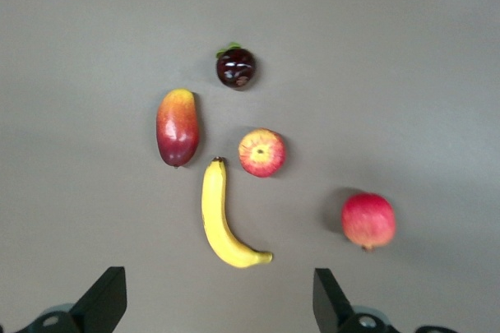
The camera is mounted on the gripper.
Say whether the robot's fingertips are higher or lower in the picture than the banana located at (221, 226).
lower
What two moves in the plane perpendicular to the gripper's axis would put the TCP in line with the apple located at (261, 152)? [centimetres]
4.2 centimetres to the right / 5.3 centimetres up
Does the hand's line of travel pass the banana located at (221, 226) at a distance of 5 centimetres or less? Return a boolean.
false
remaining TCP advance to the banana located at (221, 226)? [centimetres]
around 34.1 centimetres
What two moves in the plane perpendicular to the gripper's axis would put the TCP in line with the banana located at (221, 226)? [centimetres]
1.9 centimetres to the left / 6.8 centimetres down
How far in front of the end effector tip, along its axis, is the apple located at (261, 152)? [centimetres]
around 29.8 centimetres
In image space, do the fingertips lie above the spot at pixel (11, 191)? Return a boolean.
false
